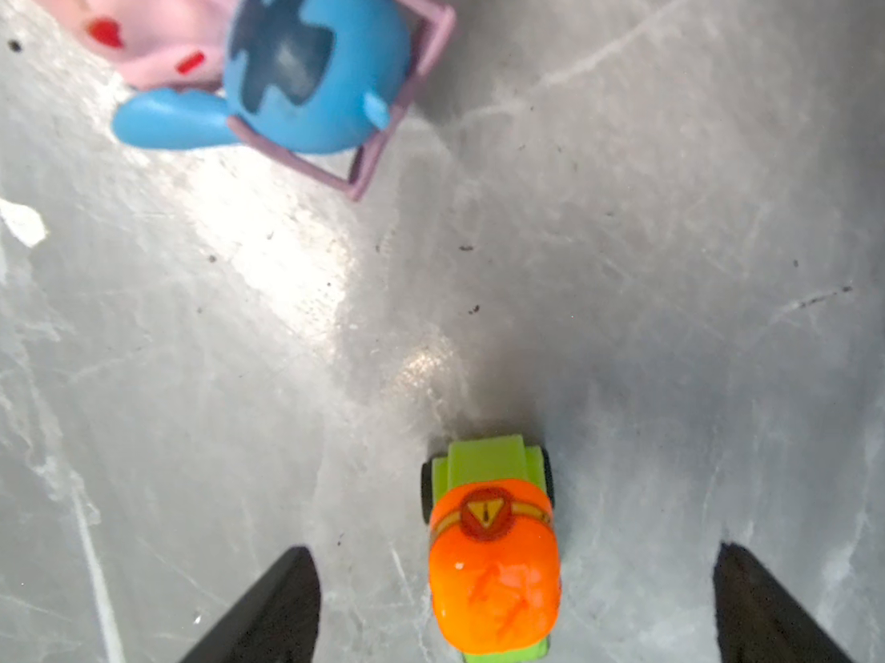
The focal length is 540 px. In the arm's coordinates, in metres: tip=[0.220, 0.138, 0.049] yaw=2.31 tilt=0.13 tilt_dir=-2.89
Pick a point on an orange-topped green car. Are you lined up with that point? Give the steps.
Orange-topped green car: pixel (487, 487)
Going straight down, the gripper lands at: (506, 544)
Error right in the image ≈ -0.003 m
Error up in the image ≈ 0.004 m
Image right, in the arm's axes = (cos(yaw), sin(yaw)) = (cos(2.31), sin(2.31)) = (-0.674, 0.739)
Image up, in the arm's axes = (-sin(yaw), cos(yaw)) = (-0.739, -0.674)
Move = error right * image right + error up * image up = -0.003 * (-0.674, 0.739) + 0.004 * (-0.739, -0.674) = (-0.001, -0.005) m
Target = tip + move = (0.220, 0.138) + (-0.001, -0.005) = (0.219, 0.133) m
Length of the move = sqrt((-0.001)^2 + (-0.005)^2) = 0.005 m
Lined up (within 0.02 m)? 0.005 < 0.02, so yes
